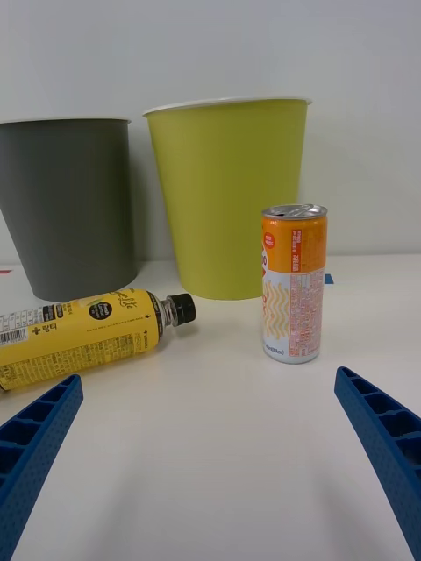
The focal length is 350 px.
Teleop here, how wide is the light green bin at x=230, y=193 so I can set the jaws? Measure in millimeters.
The light green bin at x=230, y=193: about 169 millimeters.
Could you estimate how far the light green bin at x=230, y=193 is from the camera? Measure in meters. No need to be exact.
Approximately 0.39 meters.
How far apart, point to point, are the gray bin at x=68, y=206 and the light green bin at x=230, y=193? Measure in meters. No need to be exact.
Roughly 0.21 meters.
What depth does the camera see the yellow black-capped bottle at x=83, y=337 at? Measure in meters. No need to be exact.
I'd say 0.29 meters.
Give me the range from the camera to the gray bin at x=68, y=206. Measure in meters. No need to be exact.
Approximately 0.43 meters.
